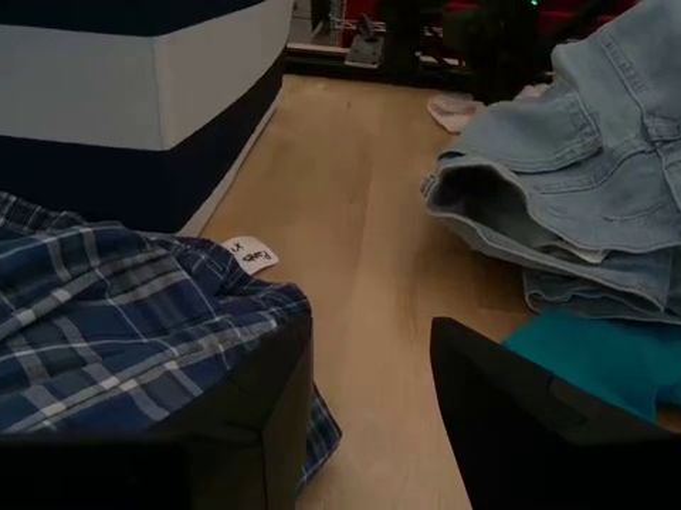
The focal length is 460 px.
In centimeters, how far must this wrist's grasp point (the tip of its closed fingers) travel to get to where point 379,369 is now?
16.3

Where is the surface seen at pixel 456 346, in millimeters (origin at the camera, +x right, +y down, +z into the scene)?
(23, 18, 90)

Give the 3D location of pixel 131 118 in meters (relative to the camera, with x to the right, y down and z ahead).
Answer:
(-0.116, -0.076, 0.252)

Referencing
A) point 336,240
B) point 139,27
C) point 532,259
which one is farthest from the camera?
point 336,240

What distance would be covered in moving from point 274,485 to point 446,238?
0.33 m

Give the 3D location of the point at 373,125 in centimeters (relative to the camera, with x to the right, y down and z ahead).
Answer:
(4.0, -15.6, 55.4)

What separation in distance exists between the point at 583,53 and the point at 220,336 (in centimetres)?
38.5

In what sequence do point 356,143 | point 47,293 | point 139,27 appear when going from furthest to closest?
1. point 356,143
2. point 139,27
3. point 47,293

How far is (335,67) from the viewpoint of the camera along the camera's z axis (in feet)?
2.27

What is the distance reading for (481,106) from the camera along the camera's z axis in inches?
23.85

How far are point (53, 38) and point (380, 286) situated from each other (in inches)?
9.33

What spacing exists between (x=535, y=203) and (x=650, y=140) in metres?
0.09

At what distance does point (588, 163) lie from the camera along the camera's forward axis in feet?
1.11

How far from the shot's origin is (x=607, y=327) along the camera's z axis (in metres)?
0.28

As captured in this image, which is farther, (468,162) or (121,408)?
(468,162)

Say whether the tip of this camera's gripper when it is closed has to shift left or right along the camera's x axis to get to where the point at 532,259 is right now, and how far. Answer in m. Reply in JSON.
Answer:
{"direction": "right", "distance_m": 0.111}

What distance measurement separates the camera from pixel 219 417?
61 millimetres

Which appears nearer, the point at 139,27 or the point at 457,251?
the point at 139,27

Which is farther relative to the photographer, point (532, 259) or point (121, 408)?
point (532, 259)

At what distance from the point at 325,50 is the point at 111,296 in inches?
26.50

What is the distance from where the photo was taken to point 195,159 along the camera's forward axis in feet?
0.99

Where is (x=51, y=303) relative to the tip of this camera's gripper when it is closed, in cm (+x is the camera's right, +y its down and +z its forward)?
(-11.6, -0.2, 5.8)

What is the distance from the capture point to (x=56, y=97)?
0.25 meters

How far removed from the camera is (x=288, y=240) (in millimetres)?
358

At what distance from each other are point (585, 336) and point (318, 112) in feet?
1.36

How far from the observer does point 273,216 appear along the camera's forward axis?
1.259 ft

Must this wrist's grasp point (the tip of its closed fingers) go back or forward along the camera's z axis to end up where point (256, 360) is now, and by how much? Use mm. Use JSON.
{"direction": "back", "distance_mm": 30}
